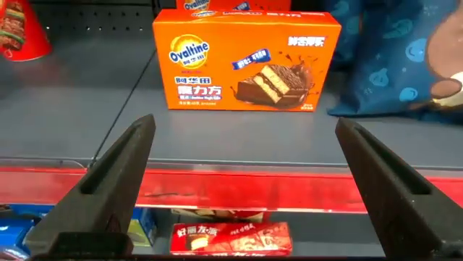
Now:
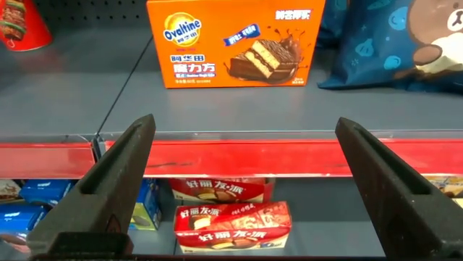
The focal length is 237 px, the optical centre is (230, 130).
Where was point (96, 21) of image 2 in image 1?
[98, 32]
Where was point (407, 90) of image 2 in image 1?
[421, 120]
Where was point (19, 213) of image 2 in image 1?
[7, 227]
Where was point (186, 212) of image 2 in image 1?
[183, 230]
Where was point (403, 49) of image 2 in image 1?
[420, 82]
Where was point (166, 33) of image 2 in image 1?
[172, 55]
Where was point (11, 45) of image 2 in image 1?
[9, 55]
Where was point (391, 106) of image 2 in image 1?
[404, 139]
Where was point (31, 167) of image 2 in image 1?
[21, 193]
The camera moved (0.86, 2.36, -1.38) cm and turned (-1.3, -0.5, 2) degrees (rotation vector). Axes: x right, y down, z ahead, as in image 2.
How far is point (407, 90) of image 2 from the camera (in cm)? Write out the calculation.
Same point in image 1: (421, 120)
Lens distortion: small
Corrected for the turn = (421, 120) rotated by (1.3, 0.5, -2) degrees = (424, 108)
Shift in y = 108 - 90 = 18 px
Pixels from centre = 108 - 130 = -22 px
Depth = (focal length · move down - pixels from centre · move ahead) / shift = (237 · 2.36 - (-22) · (-1.38)) / 18 = (559.32 - 30.36) / 18 = 528.96 / 18 = 29.4 cm
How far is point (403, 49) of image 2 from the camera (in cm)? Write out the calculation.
Same point in image 1: (420, 82)
Lens distortion: small
Corrected for the turn = (420, 82) rotated by (1.3, 0.5, -2) degrees = (423, 69)
Shift in x = 423 - 403 = 20 px
Pixels from centre = 423 - 230 = 193 px
Depth = (focal length · move right - pixels from centre · move ahead) / shift = (237 · 0.86 - 193 · (-1.38)) / 20 = (203.82 - (-266.34)) / 20 = 470.16 / 20 = 23.5 cm
